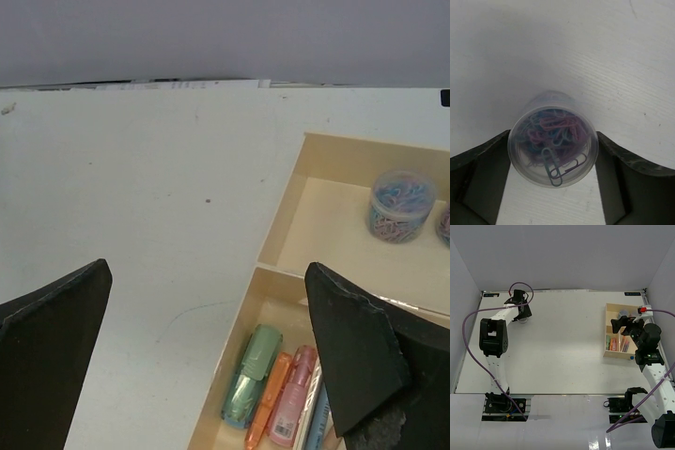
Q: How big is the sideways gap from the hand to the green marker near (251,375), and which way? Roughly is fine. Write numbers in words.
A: right by three centimetres
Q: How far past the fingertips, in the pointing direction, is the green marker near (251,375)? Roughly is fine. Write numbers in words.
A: two centimetres
